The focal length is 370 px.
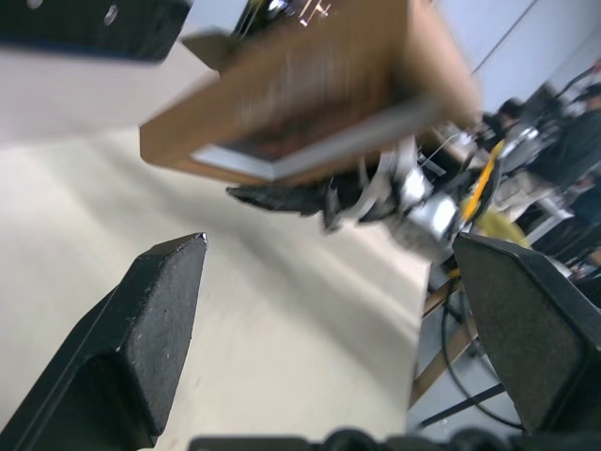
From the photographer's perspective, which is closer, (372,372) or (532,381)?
(532,381)

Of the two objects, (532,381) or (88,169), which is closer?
(532,381)

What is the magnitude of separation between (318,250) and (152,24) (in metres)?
0.350

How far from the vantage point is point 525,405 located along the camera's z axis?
7.0cm

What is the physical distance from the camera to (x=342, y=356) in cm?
31.6

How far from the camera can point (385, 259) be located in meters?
0.492

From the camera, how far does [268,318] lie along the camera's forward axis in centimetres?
30.0

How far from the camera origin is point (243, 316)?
28.7cm

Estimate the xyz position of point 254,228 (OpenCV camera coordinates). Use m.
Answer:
(-0.045, 0.002, 0.370)

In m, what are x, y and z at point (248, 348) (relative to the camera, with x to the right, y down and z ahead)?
(-0.038, 0.088, 0.269)

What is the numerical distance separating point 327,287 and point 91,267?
0.698ft

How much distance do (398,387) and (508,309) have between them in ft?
0.917

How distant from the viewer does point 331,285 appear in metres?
0.380

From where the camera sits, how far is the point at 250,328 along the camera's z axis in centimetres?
28.2

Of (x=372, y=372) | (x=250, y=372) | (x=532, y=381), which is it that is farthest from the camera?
(x=372, y=372)

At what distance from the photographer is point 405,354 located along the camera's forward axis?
0.365m

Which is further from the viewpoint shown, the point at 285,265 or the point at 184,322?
the point at 285,265

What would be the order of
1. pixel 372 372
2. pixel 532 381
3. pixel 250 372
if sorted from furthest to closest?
1. pixel 372 372
2. pixel 250 372
3. pixel 532 381

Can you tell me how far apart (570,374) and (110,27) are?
1.654 ft

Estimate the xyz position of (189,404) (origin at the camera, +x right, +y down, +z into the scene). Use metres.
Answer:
(-0.065, 0.105, 0.216)

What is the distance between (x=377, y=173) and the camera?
30.6 centimetres

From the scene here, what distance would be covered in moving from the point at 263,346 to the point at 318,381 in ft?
0.167
